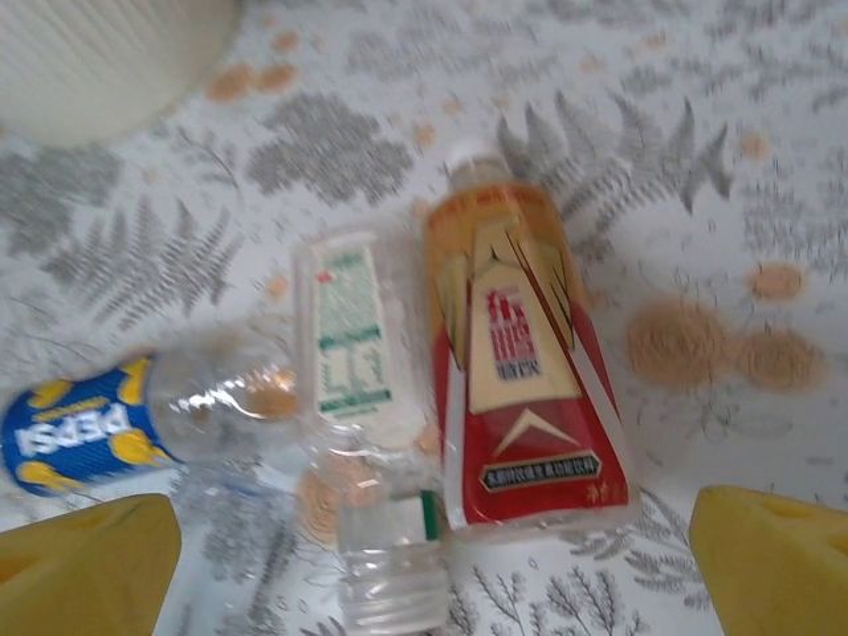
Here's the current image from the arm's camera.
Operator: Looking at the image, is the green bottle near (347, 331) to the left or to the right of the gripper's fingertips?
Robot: left
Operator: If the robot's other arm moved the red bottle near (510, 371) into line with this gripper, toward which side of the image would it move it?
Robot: left
